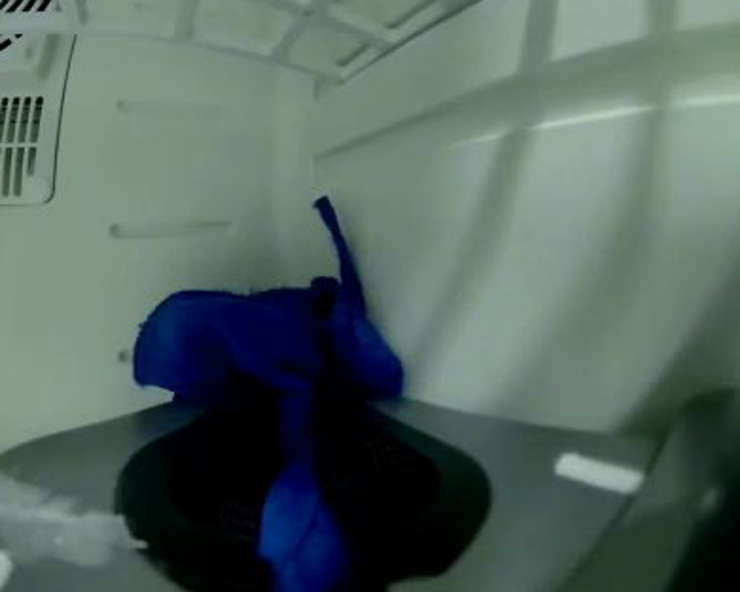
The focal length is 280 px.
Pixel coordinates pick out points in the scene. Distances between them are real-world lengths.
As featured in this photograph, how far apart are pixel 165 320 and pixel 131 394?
2.40 inches

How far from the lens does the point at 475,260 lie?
76mm

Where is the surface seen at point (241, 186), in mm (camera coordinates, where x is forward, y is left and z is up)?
(119, 60, 52)

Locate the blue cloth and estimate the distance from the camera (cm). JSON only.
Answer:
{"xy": [254, 341], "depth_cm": 9.4}

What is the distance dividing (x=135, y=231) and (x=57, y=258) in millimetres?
38

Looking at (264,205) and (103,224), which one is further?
(264,205)

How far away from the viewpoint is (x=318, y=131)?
0.117 metres

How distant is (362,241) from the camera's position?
0.122 metres

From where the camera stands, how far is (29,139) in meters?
0.053

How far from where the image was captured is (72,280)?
81 millimetres

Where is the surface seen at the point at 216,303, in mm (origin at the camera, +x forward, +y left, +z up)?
(87, 51, -4)

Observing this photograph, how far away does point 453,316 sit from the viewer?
8.5cm

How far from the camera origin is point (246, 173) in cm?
12.0

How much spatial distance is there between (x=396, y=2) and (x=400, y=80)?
3.3 centimetres

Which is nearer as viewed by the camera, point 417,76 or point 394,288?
point 417,76

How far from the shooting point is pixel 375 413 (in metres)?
0.085

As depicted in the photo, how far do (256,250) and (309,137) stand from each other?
64mm
